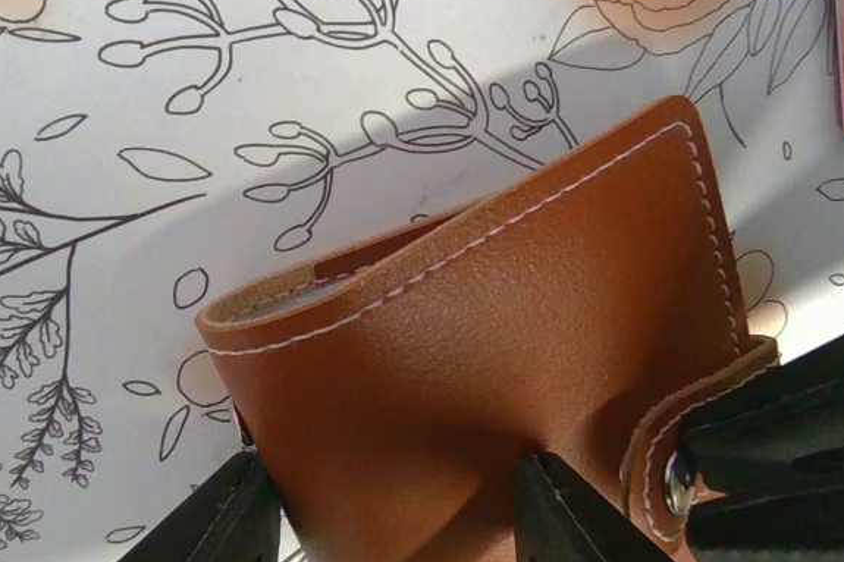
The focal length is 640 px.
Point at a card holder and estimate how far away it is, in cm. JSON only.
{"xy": [467, 333], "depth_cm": 8.3}
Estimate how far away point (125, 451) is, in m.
0.092
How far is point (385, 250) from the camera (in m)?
0.092
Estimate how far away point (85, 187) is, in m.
0.082
